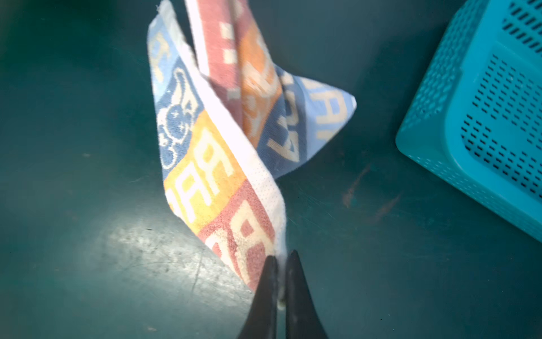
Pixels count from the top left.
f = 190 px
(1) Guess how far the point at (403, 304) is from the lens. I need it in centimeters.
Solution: about 23.4 centimeters
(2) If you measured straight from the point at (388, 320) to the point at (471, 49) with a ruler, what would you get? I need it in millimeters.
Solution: about 276 millimeters
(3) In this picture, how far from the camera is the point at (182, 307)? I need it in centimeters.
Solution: about 20.9 centimeters
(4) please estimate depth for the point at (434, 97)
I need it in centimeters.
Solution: about 18.4 centimeters
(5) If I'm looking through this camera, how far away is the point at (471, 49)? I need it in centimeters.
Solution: about 14.0 centimeters
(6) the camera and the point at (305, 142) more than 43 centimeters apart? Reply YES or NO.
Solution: NO
